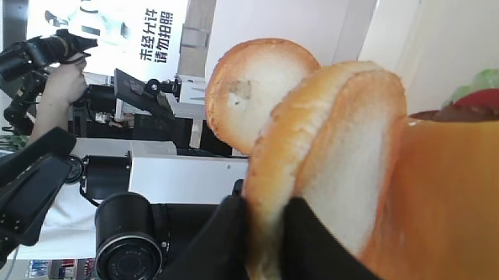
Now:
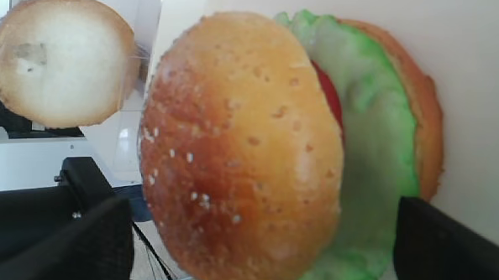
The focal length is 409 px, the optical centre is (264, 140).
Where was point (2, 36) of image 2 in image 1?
[220, 74]
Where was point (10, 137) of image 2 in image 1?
[178, 152]
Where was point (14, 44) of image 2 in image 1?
[228, 80]
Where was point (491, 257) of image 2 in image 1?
on the gripper
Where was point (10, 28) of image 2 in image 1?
[227, 67]
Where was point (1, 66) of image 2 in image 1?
[216, 99]
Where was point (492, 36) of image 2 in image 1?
out of view
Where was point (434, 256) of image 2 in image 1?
on the gripper
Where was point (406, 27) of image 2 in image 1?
out of view
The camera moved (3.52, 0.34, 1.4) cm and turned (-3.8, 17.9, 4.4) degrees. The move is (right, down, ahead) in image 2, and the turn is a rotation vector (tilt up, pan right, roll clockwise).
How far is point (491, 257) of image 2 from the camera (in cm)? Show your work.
Match in image 1: it moves with the camera, so can't triangulate
Estimated depth ≈ 8.4 cm
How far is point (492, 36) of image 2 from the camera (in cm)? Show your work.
Match in image 1: out of view, so can't triangulate
Estimated depth ≈ 13.2 cm
